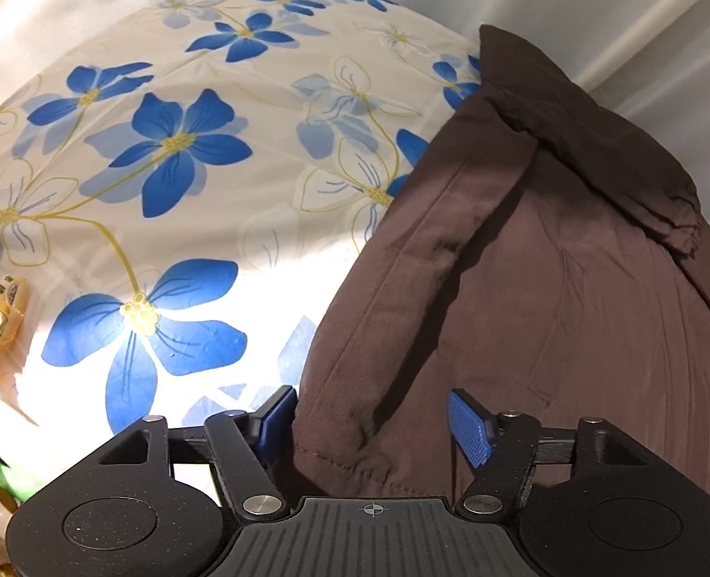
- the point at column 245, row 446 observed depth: 8.1 cm
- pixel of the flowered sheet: column 170, row 175
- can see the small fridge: no
